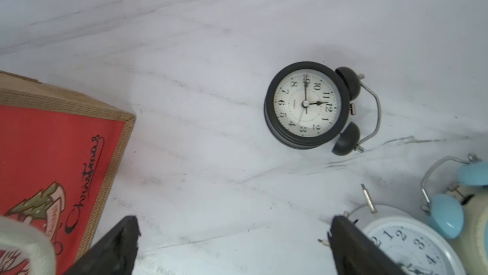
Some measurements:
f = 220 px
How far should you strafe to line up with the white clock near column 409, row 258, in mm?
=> 150 millimeters to the right
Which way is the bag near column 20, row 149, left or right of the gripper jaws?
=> left
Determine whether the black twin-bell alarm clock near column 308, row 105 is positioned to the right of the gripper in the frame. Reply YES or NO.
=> YES
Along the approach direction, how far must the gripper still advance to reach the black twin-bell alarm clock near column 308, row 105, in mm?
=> 138 millimeters
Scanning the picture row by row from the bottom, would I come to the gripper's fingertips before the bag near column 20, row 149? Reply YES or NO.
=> YES
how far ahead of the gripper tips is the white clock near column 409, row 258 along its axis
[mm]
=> 53 millimeters
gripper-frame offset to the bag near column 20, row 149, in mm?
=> 178 millimeters to the left; 24 millimeters down; 84 millimeters forward
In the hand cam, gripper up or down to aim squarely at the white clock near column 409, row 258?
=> down
